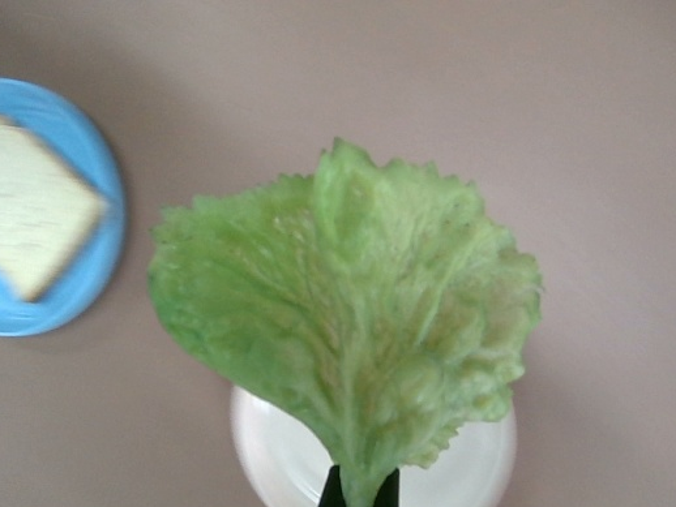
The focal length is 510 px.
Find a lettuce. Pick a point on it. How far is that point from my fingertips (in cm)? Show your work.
Where the fingertips would meet: pixel (366, 498), depth ≈ 16.4 cm
Lettuce: pixel (354, 292), depth ≈ 13.9 cm
Ahead = object depth - fingertip depth = 13.9 - 16.4 = -2.5 cm
Right of the fingertips ≈ -0.2 cm
Down from the fingertips ≈ -6.6 cm
Straight-line distance = √(ahead² + right² + down²) = √((-2.5)² + (-0.2)² + (-6.6)²) = 7.1 cm
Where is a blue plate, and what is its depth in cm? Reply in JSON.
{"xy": [38, 110], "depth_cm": 38.6}
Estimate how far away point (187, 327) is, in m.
0.138
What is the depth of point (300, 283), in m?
0.140
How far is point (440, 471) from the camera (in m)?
0.370
